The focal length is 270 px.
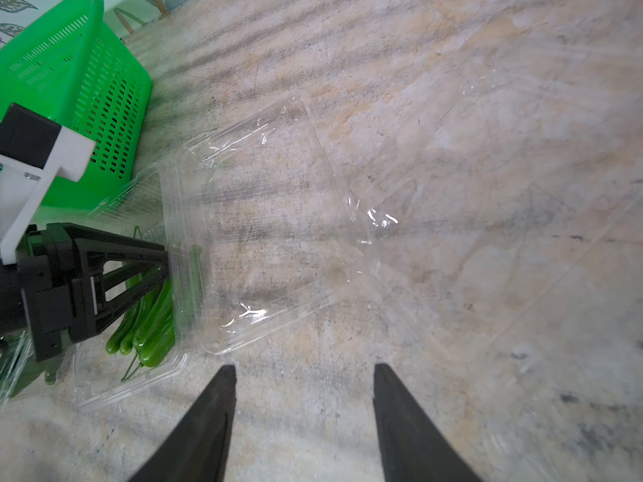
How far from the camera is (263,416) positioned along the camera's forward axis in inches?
8.22

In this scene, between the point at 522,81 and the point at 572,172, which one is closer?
the point at 572,172

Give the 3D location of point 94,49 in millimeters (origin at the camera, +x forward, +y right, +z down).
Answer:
(271, -249, -196)

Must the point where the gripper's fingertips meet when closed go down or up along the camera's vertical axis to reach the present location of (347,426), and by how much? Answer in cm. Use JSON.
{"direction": "down", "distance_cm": 6.8}

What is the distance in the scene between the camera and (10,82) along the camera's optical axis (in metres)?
0.404

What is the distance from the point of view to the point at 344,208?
22.0 cm

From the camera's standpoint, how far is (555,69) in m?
0.185

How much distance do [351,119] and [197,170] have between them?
0.179 m

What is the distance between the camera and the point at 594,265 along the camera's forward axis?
0.521ft

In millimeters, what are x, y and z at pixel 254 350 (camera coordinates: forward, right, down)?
(223, -56, 84)

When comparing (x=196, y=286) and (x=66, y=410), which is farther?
(x=66, y=410)

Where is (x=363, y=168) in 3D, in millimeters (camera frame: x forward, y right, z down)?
(221, 33, -55)

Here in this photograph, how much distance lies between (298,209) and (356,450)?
0.168 metres

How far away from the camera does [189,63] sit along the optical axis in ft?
1.119

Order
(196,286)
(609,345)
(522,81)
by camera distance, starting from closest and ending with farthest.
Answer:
(609,345) < (522,81) < (196,286)

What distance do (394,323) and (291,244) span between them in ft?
0.328

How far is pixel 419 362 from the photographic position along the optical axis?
17.9cm

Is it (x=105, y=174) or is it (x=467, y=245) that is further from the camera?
(x=105, y=174)

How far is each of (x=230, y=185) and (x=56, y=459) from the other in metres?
0.337

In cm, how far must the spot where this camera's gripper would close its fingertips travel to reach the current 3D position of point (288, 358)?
12.2

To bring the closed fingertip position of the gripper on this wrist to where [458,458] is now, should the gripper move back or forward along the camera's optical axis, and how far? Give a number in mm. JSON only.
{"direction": "back", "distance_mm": 34}

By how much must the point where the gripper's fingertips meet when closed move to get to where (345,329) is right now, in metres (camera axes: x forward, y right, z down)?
(0.103, 0.023, 0.012)

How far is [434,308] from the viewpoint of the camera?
0.182 m

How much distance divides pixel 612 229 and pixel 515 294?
58 millimetres

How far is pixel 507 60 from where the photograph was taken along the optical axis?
7.75 inches

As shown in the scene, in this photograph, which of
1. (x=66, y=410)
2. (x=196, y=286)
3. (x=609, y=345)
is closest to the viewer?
(x=609, y=345)

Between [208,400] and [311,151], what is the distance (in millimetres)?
206
